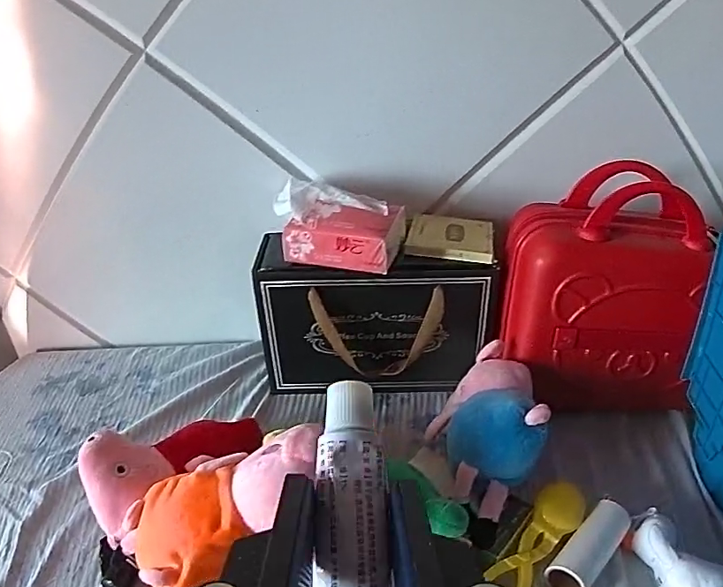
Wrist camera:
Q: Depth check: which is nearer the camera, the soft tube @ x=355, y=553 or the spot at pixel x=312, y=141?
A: The soft tube @ x=355, y=553
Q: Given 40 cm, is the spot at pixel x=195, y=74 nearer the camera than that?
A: No
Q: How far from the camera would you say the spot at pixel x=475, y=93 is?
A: 63.3 cm
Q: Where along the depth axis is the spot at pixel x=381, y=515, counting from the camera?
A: 11.0 cm
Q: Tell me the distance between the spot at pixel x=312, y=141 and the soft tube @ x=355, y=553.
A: 61.5 cm
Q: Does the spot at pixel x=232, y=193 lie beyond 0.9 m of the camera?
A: No
